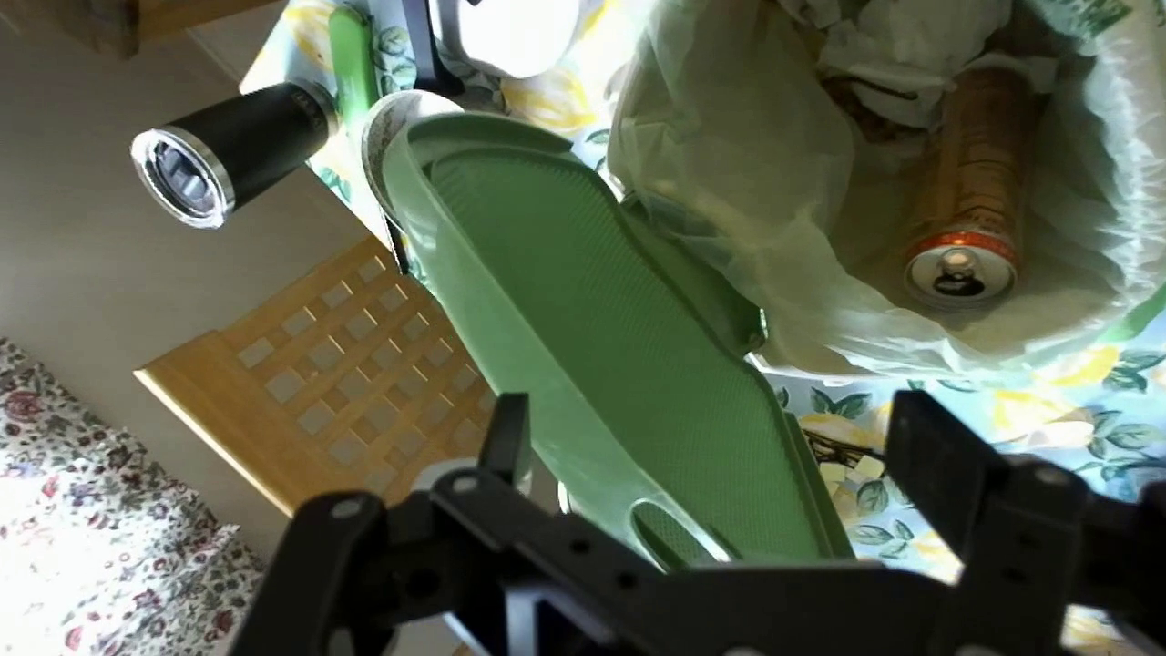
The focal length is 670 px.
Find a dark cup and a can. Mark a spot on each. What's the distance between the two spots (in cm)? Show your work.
Dark cup: pixel (237, 149), depth ~ 59.9 cm
Can: pixel (969, 191), depth ~ 36.1 cm
Offset in the image plane ~ 52.8 cm
Depth offset = 59.9 - 36.1 = 23.8 cm
Total distance = sqrt(offset in the image plane**2 + depth offset**2) = sqrt(52.8**2 + 23.8**2) = 57.9 cm
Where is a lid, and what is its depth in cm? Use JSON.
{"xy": [601, 318], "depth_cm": 27.9}
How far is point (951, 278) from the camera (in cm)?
36.2
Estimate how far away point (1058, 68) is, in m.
0.405
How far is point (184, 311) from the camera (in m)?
1.347
